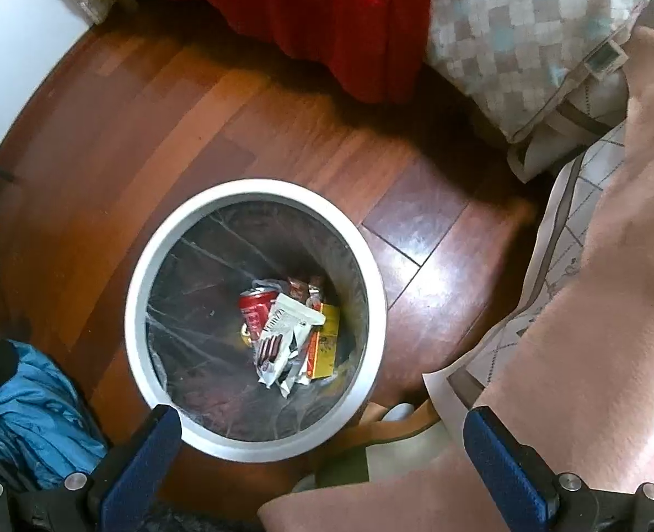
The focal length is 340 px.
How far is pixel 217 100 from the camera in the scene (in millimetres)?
676

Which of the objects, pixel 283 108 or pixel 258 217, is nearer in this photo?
pixel 258 217

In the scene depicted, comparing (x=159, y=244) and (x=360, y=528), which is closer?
(x=360, y=528)

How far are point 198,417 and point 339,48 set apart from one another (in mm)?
536

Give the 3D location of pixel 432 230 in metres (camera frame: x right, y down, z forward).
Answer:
(0.171, -0.060, 0.540)

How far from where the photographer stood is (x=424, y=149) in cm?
57.3

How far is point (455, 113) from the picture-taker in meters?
0.578

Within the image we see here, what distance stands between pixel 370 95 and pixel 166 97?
1.716ft

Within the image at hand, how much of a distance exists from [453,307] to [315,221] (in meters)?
0.314

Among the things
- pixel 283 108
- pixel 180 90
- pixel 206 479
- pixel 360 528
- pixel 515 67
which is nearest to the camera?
pixel 360 528

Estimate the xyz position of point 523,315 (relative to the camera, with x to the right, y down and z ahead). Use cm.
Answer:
(18.9, 4.2, 28.7)

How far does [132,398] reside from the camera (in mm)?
555

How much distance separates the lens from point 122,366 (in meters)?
0.572

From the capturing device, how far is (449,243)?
53.1cm

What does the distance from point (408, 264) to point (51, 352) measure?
831 mm

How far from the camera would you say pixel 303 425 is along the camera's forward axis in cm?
27.3

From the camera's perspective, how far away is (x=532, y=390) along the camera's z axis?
0.150m
